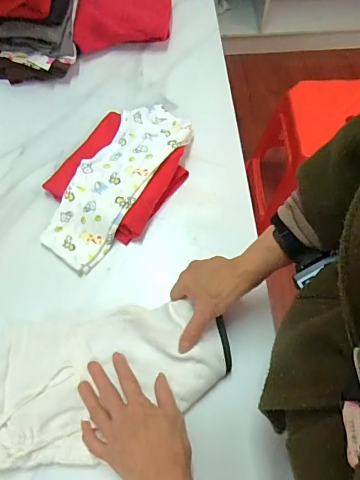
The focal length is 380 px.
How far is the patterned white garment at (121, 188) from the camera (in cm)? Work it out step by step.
Edge pixels: (178, 117), (54, 254)
Physical size ≈ 29.2 cm
Size in pixels = sqrt((178 - 54)^2 + (254 - 117)^2) = 185 px
Depth = focal length * physical size / size in pixels = 380 * 29.2 / 185 = 60.0 cm
